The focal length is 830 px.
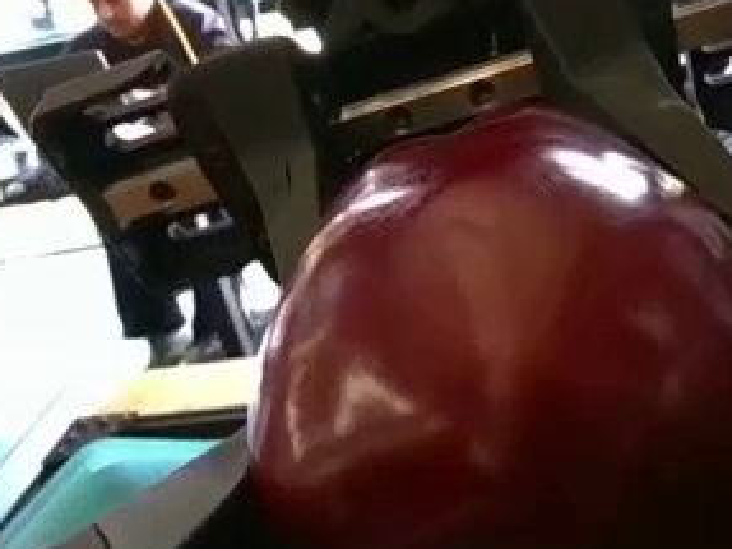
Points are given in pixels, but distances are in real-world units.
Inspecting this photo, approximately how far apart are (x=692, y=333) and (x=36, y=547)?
57.5 centimetres

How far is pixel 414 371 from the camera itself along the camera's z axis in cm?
7.8

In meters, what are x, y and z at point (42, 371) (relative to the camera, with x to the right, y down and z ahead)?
(-1.072, 0.328, 2.882)

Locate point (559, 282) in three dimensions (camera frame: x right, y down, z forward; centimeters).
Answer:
(1.9, 0.1, 7.7)

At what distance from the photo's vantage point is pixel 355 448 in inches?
3.09

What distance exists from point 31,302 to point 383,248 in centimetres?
362.5

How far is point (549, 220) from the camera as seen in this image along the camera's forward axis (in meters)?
0.08

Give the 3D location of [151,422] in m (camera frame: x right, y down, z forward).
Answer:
(-0.184, 0.130, 0.740)

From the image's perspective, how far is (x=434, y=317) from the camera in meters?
0.08

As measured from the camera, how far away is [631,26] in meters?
0.15

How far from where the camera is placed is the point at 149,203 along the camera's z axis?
0.20 meters

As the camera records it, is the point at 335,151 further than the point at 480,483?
Yes

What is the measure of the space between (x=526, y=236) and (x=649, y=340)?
1.6 centimetres

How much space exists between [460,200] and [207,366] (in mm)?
774

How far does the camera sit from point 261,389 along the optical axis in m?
0.09

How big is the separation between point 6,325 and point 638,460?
354.0cm

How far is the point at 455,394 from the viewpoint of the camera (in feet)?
0.25

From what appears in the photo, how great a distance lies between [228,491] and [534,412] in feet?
0.11

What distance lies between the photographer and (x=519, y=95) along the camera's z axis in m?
0.17

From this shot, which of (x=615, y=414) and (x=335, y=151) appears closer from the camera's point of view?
(x=615, y=414)

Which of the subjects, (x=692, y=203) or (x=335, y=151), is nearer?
(x=692, y=203)
